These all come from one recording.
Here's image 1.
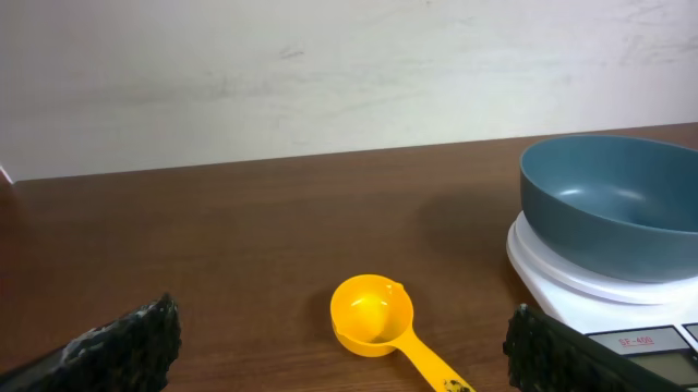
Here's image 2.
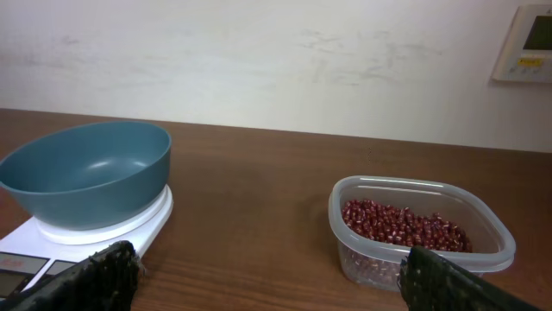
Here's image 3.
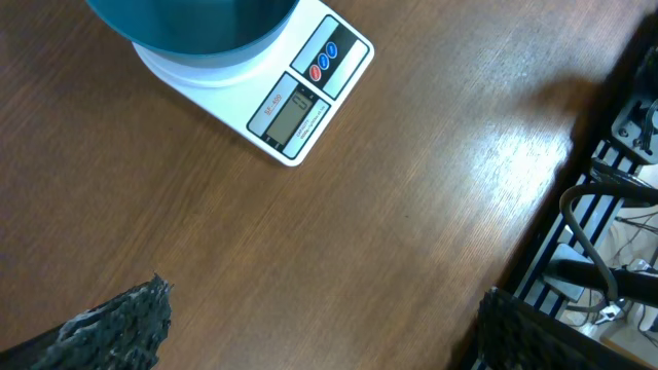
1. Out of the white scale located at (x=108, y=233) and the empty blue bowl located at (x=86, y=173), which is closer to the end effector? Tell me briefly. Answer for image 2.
The closer one is the white scale.
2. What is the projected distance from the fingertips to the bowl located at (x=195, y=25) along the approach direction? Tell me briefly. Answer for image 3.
256 millimeters or so.
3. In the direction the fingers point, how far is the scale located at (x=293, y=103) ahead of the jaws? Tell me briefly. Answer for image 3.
About 254 millimeters.
